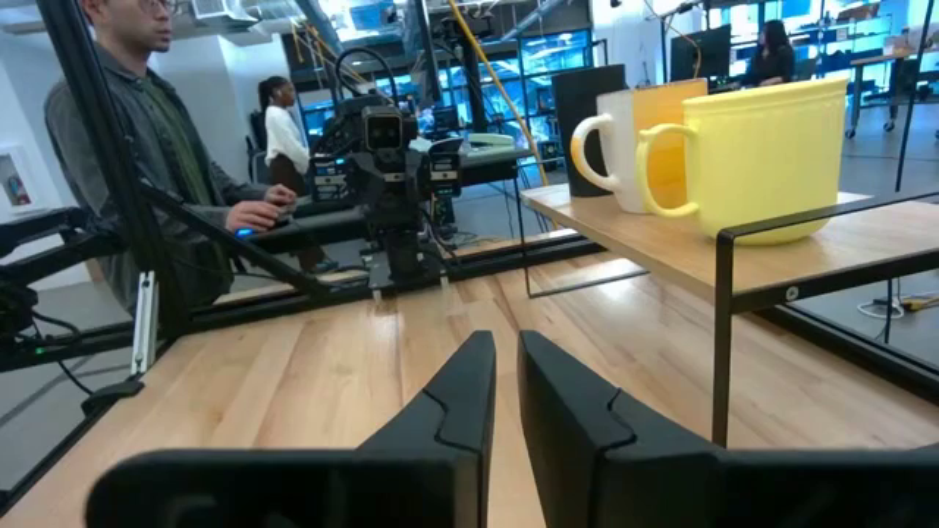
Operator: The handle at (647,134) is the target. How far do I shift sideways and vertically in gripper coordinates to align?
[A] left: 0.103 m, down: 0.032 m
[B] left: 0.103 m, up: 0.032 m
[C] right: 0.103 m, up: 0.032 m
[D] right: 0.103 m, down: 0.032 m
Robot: [C] right: 0.103 m, up: 0.032 m
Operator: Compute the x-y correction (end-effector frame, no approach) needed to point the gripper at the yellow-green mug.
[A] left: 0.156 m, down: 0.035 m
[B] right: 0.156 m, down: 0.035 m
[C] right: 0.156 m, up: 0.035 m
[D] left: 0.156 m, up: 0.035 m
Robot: [C] right: 0.156 m, up: 0.035 m
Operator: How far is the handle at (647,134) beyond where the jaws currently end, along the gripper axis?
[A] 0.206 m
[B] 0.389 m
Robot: [A] 0.206 m
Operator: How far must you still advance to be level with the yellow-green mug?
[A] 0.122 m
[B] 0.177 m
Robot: [B] 0.177 m
